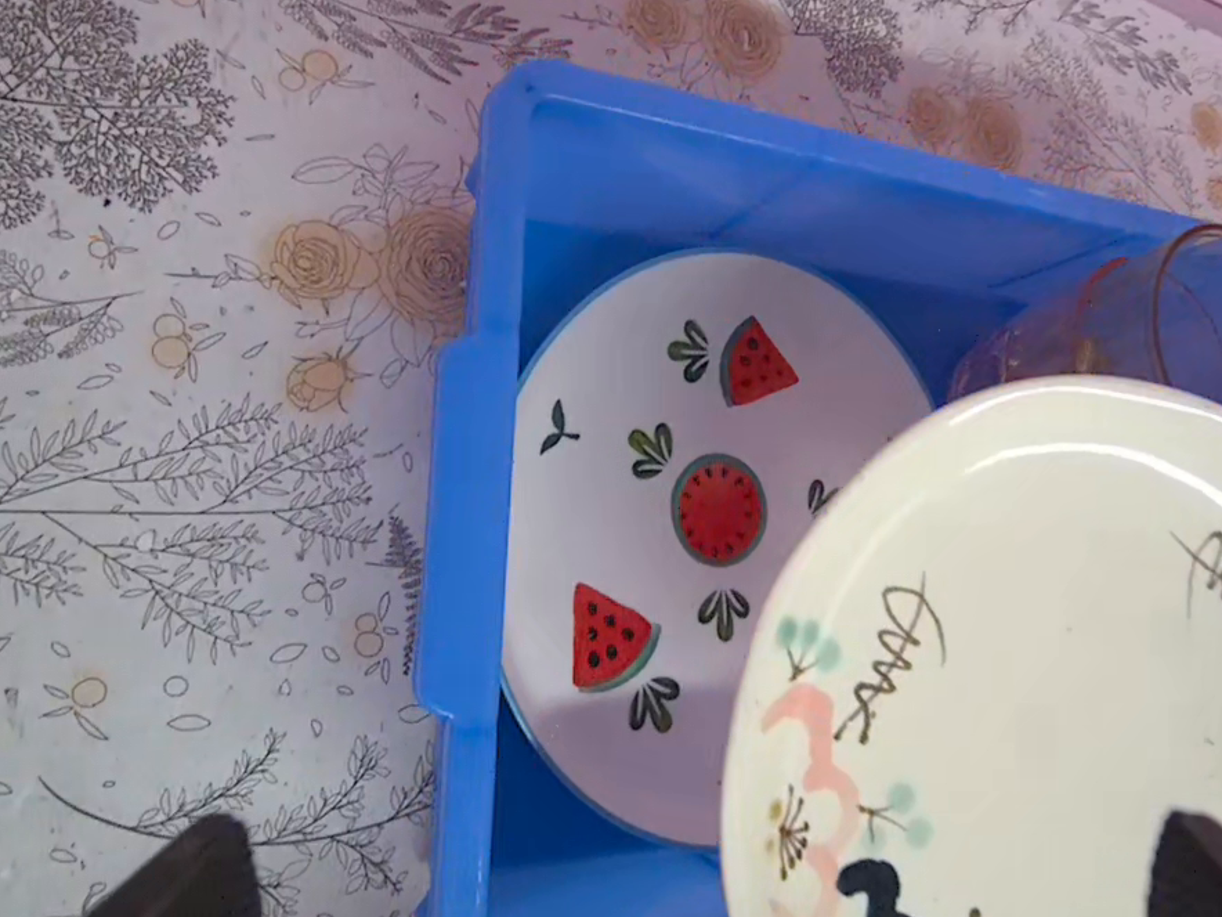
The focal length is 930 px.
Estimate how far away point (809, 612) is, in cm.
23.4
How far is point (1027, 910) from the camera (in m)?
0.243
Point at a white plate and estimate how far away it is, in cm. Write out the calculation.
Position in the image: (633, 428)
Edge pixels: (546, 756), (790, 266)
Span in the image = sqrt((790 - 546)^2 + (756 - 266)^2) = 547 px
Real span ≈ 19.3 cm
Distance from the camera = focal length * real span / span in the image = 930 * 19.3 / 547 = 32.8 cm
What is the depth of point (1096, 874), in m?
0.248
